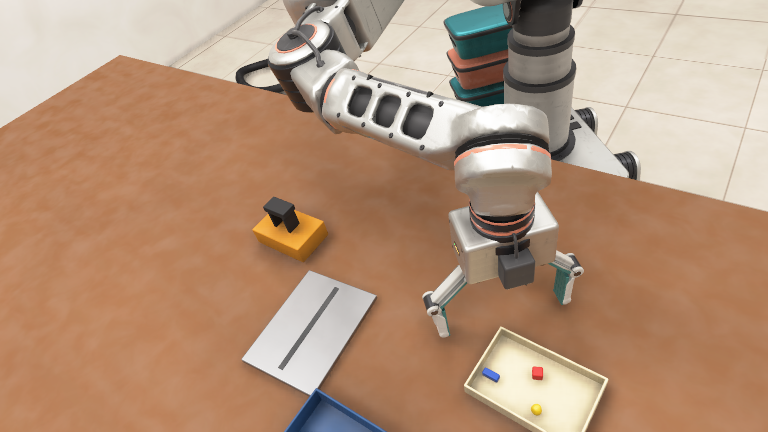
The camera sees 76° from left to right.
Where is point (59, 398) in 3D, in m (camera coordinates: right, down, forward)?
(-0.440, 0.248, 0.671)

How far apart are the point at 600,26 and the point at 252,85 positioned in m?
2.006

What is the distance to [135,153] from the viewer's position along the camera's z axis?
1066 mm

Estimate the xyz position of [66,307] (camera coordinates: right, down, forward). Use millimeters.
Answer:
(-505, 145, 787)

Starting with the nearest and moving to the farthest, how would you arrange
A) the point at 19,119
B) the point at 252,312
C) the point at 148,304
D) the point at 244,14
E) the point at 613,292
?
1. the point at 613,292
2. the point at 252,312
3. the point at 148,304
4. the point at 19,119
5. the point at 244,14

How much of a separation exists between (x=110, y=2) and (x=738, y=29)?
343.4 centimetres

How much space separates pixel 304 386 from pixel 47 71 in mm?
2982

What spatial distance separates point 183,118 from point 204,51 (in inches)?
101.64

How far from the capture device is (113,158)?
1068mm

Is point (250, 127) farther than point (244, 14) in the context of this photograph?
No

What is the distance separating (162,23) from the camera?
10.598 feet

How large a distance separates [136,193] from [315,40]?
21.85 inches

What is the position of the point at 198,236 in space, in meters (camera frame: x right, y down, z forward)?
(-0.317, 0.035, 0.847)

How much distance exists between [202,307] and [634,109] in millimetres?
2086

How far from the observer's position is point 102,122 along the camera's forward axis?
46.80 inches

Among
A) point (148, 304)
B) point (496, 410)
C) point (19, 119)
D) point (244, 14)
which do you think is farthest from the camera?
point (244, 14)

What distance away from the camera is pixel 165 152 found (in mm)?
1048

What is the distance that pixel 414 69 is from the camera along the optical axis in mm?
2753

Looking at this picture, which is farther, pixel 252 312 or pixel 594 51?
pixel 594 51

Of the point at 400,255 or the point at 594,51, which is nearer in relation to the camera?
the point at 400,255

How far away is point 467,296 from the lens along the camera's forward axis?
0.668 meters

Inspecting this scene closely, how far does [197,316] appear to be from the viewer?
0.727 meters

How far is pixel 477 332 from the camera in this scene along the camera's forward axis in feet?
2.060
